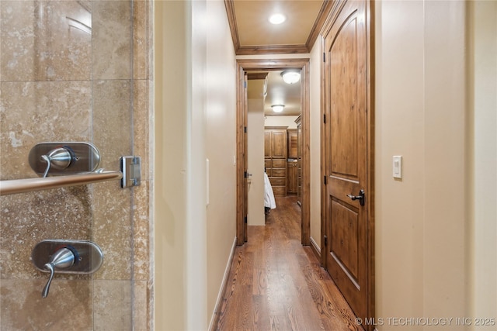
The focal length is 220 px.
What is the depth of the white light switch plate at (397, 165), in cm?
117.8
